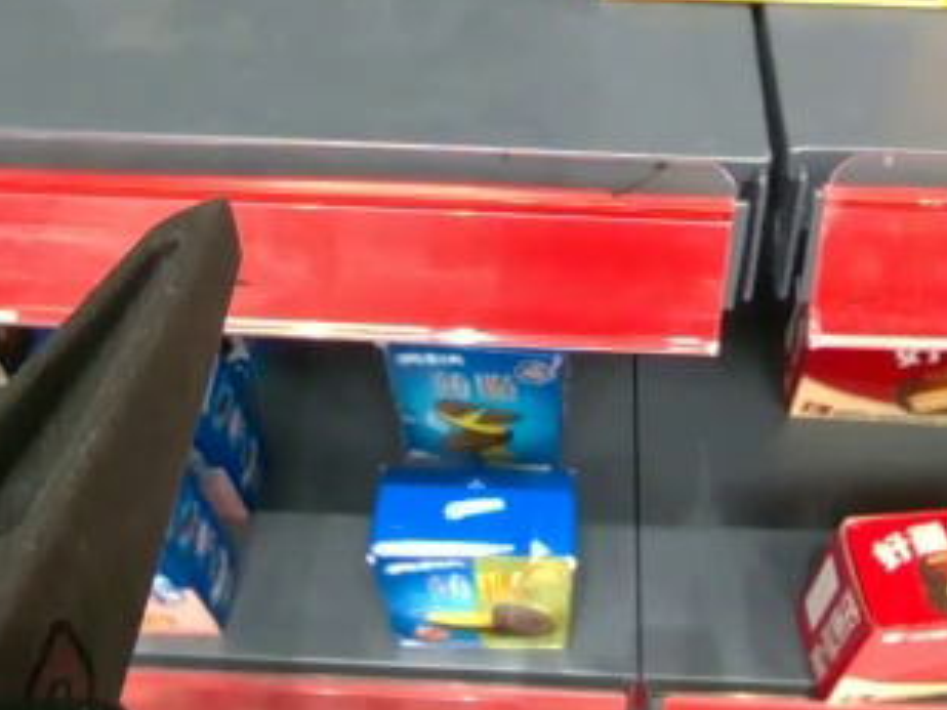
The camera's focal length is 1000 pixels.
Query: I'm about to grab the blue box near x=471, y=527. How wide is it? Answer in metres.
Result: 0.097 metres
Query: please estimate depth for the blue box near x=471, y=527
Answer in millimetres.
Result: 471 millimetres
